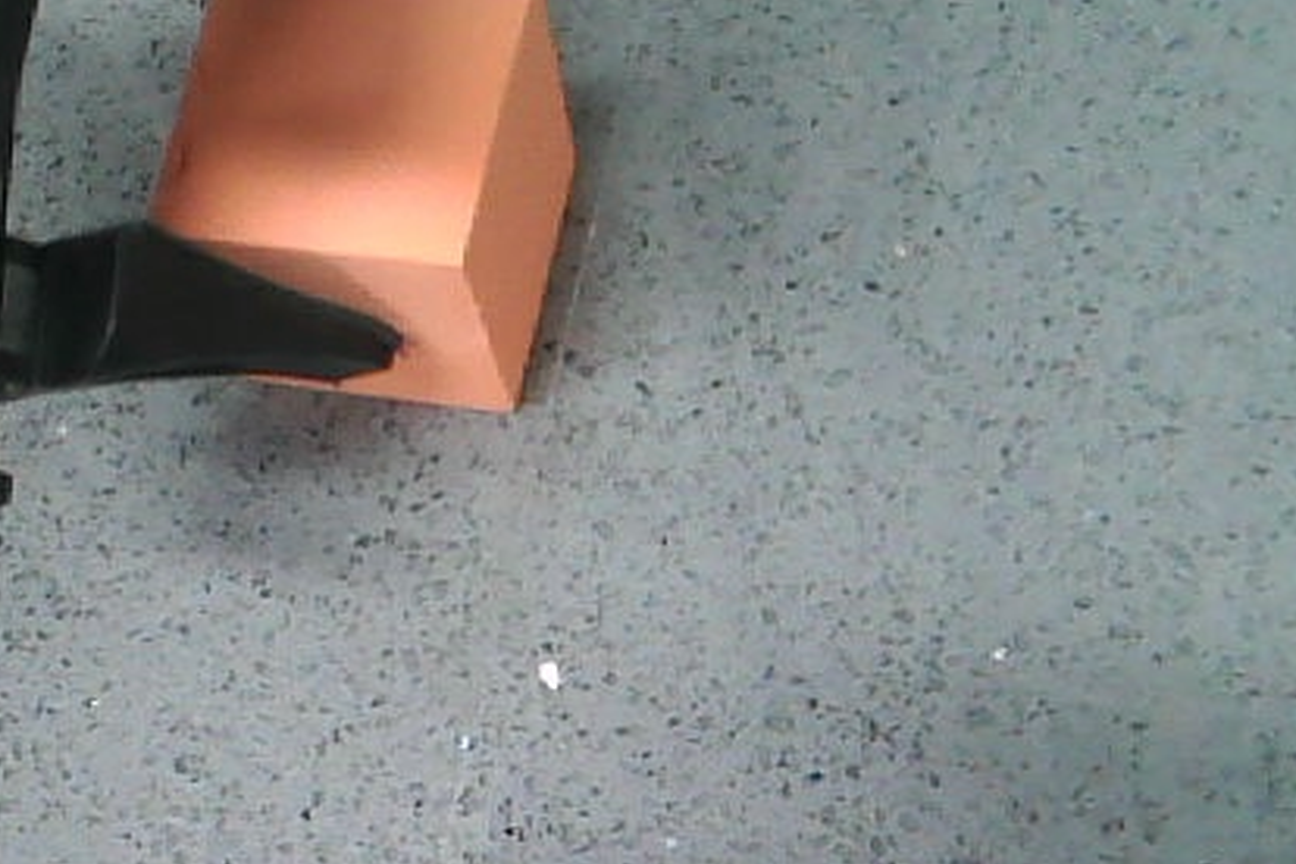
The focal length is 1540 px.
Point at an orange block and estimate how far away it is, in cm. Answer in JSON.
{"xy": [370, 148], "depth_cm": 27.0}
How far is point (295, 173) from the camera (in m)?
0.271
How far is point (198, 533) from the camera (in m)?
0.323
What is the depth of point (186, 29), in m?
0.361
